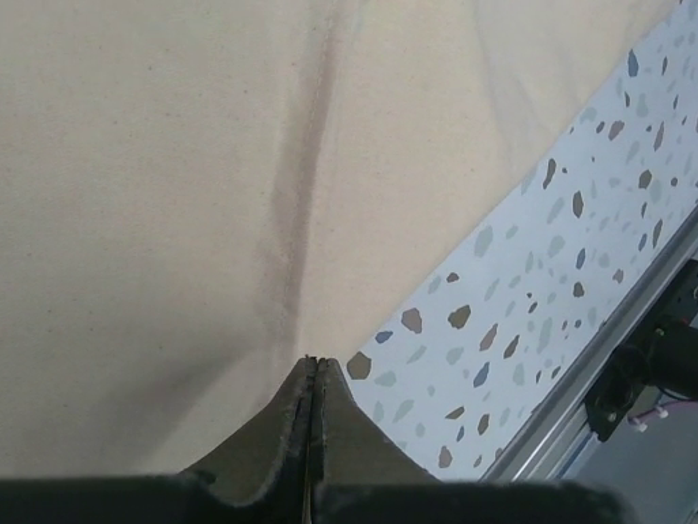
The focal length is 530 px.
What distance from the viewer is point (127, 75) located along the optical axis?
0.511 ft

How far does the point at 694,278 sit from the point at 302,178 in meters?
0.49

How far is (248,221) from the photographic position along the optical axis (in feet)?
0.63

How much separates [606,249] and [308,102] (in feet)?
1.03

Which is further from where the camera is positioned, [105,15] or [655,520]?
[655,520]

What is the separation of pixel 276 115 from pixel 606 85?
0.860 feet

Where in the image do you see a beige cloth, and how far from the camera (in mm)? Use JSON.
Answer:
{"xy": [109, 150], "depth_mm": 157}

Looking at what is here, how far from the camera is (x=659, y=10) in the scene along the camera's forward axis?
367mm

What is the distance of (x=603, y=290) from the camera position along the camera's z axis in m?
0.43

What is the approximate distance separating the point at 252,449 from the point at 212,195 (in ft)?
0.38

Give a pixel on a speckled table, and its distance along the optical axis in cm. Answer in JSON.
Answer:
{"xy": [559, 244], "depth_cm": 36.8}

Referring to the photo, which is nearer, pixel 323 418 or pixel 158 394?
pixel 323 418

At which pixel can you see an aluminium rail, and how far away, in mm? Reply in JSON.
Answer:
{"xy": [641, 312], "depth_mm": 484}

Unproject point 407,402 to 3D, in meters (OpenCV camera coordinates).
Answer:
(0.034, 0.082, 0.308)

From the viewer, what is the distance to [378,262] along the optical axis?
0.23 meters

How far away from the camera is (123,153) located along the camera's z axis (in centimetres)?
16.0

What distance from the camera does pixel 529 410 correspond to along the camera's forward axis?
1.333 ft

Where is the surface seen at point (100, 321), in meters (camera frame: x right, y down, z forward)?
(-0.078, 0.019, 0.165)

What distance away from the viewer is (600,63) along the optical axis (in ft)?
1.10

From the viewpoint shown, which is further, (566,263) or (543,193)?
(566,263)
